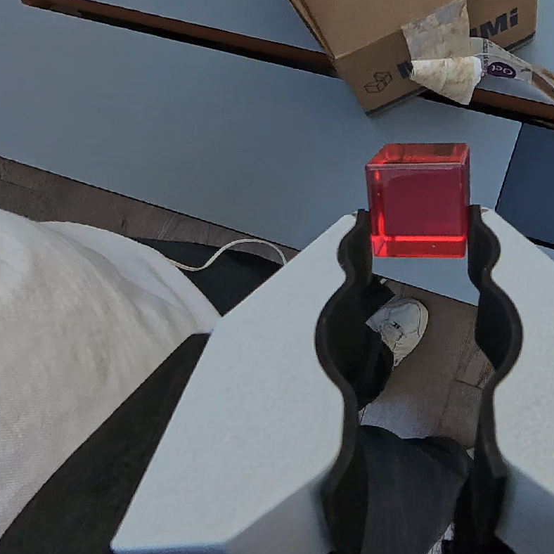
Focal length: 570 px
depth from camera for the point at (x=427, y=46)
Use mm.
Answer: About 366 mm
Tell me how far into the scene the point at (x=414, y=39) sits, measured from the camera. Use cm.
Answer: About 36.7 cm
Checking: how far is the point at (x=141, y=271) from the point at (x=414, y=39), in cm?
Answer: About 23.4 cm
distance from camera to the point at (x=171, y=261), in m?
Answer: About 0.453 m
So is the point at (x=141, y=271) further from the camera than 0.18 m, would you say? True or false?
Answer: True
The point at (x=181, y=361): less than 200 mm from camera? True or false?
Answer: True
